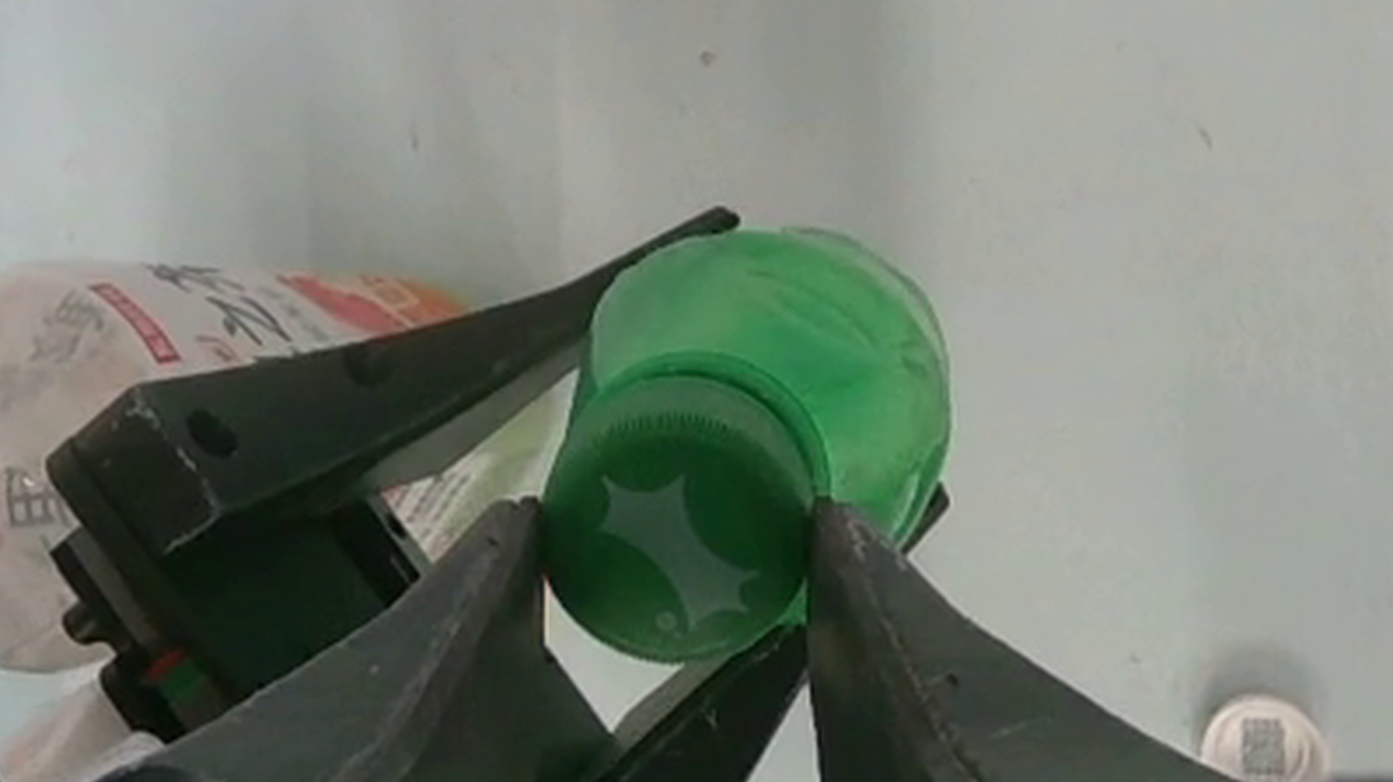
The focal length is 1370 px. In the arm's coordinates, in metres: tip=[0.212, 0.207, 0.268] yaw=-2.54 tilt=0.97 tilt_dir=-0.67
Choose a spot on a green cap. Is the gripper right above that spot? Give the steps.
Green cap: pixel (682, 487)
Going straight down, the gripper lands at: (675, 536)
Offset right in the picture: about 0.002 m
Offset up in the picture: about 0.006 m
Picture right, in the arm's axes = (cos(yaw), sin(yaw)) = (cos(-2.54), sin(-2.54)) = (-0.824, -0.566)
Picture up, in the arm's axes = (-sin(yaw), cos(yaw)) = (0.566, -0.824)
Move = offset right * picture right + offset up * picture up = 0.002 * (-0.824, -0.566) + 0.006 * (0.566, -0.824) = (0.002, -0.006) m
New position = tip + move = (0.212, 0.207) + (0.002, -0.006) = (0.214, 0.201) m
Distance to move = sqrt(0.002^2 + (-0.006)^2) = 0.006 m
Lined up (within 0.02 m)? 0.006 < 0.02, so yes
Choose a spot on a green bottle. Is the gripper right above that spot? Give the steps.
Green bottle: pixel (766, 371)
Going straight down, the gripper lands at: (675, 536)
Offset right in the picture: about 0.001 m
Offset up in the picture: about 0.020 m
Picture right, in the arm's axes = (cos(yaw), sin(yaw)) = (cos(-2.54), sin(-2.54)) = (-0.824, -0.566)
Picture up, in the arm's axes = (-sin(yaw), cos(yaw)) = (0.566, -0.824)
Move = offset right * picture right + offset up * picture up = 0.001 * (-0.824, -0.566) + 0.020 * (0.566, -0.824) = (0.010, -0.017) m
New position = tip + move = (0.212, 0.207) + (0.010, -0.017) = (0.222, 0.190) m
Distance to move = sqrt(0.010^2 + (-0.017)^2) = 0.01972 m
Lined up (within 0.02 m)? 0.01972 < 0.02, so yes
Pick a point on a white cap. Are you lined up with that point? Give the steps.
White cap: pixel (1265, 741)
Going straight down, the gripper lands at: (675, 536)
Offset right in the picture: about 0.053 m
Offset up in the picture: about -0.075 m
Picture right, in the arm's axes = (cos(yaw), sin(yaw)) = (cos(-2.54), sin(-2.54)) = (-0.824, -0.566)
Picture up, in the arm's axes = (-sin(yaw), cos(yaw)) = (0.566, -0.824)
Move = offset right * picture right + offset up * picture up = 0.053 * (-0.824, -0.566) + (-0.075) * (0.566, -0.824) = (-0.086, 0.032) m
New position = tip + move = (0.212, 0.207) + (-0.086, 0.032) = (0.126, 0.239) m
Distance to move = sqrt((-0.086)^2 + 0.032^2) = 0.092 m
Lined up (within 0.02 m)? 0.092 >= 0.02, so no
